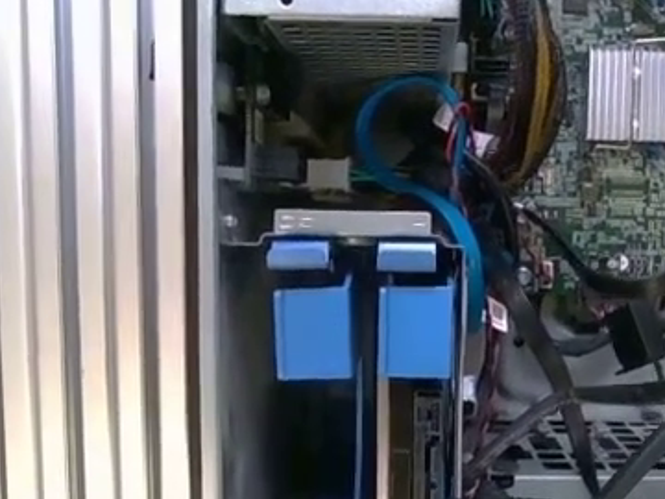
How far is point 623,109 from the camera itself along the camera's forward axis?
1.051 ft

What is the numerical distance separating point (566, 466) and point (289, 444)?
115 mm

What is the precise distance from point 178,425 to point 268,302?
15.5 centimetres

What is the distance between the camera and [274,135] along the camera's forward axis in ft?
0.79

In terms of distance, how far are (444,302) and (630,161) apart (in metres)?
0.17

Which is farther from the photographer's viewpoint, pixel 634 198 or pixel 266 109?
pixel 634 198

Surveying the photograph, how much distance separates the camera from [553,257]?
33.1 cm

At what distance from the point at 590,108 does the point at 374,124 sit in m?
0.11

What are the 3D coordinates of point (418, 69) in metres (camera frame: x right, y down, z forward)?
(0.030, -0.061, 0.250)

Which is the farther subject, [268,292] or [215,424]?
[268,292]

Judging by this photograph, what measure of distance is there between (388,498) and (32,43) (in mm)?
292

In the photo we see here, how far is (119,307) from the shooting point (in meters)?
0.38

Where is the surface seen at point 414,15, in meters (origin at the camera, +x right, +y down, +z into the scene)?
(0.022, -0.061, 0.195)

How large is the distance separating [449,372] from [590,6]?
207 millimetres

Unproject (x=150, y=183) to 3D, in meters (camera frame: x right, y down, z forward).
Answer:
(-0.088, -0.032, 0.380)

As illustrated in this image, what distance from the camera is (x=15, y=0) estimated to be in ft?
1.27

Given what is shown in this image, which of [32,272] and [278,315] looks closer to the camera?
[278,315]

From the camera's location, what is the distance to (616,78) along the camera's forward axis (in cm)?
32.0

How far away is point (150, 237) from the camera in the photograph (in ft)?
1.25

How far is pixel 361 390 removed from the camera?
24.4 centimetres

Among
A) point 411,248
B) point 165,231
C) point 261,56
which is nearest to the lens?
point 411,248

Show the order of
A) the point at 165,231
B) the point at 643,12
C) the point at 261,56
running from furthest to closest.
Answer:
1. the point at 165,231
2. the point at 643,12
3. the point at 261,56

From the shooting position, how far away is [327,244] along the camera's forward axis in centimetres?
20.7
